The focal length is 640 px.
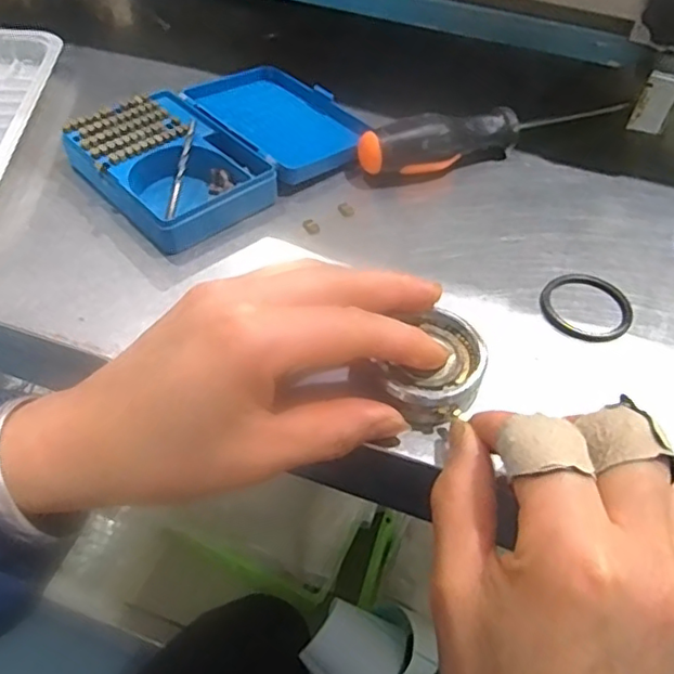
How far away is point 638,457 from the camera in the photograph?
0.196 m

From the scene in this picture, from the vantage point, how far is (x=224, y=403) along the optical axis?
213 millimetres

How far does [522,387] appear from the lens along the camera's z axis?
273mm

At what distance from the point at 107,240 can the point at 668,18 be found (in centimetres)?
31.1

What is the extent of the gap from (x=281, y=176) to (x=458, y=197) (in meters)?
0.102

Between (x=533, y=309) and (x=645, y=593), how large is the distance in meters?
0.156

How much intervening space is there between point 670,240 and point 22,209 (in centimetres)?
34.1

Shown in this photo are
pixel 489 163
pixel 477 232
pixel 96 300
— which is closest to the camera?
pixel 96 300

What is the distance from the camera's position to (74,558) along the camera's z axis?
74.3 centimetres

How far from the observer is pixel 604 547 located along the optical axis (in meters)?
0.178

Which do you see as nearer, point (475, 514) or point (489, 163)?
point (475, 514)

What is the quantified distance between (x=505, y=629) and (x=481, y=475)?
0.054 m

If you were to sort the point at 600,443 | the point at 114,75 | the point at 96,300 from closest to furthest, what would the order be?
1. the point at 600,443
2. the point at 96,300
3. the point at 114,75

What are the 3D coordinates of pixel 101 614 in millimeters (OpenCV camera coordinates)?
(-271, 319, 739)

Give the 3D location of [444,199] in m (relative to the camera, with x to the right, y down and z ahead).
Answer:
(0.061, -0.077, 0.361)

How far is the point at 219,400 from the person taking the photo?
21.2 centimetres

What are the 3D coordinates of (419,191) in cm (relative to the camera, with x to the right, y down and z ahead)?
(4.7, -8.3, 36.6)

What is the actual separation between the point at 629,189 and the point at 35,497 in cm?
34.4

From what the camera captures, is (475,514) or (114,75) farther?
(114,75)

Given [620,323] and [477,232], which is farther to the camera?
[477,232]

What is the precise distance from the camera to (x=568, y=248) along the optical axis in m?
0.336

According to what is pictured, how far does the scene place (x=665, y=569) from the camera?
0.591 ft

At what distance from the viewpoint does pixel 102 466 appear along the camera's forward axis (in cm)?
21.6
